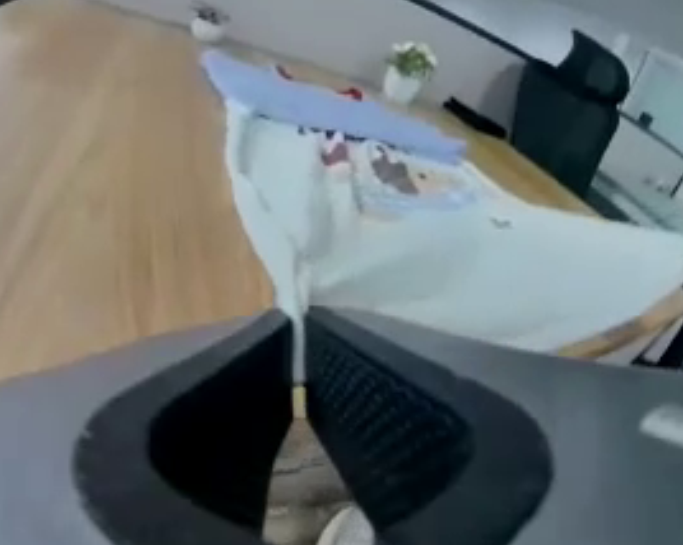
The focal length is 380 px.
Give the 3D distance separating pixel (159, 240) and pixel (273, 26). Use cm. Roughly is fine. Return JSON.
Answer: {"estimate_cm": 72}
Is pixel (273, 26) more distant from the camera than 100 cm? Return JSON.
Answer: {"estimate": false}
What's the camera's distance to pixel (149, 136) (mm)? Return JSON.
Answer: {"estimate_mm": 311}
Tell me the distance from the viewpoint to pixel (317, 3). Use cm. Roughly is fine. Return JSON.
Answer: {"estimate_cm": 72}
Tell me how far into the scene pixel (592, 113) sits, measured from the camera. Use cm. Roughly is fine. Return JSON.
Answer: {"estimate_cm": 115}
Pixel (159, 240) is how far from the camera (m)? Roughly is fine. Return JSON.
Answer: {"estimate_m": 0.24}
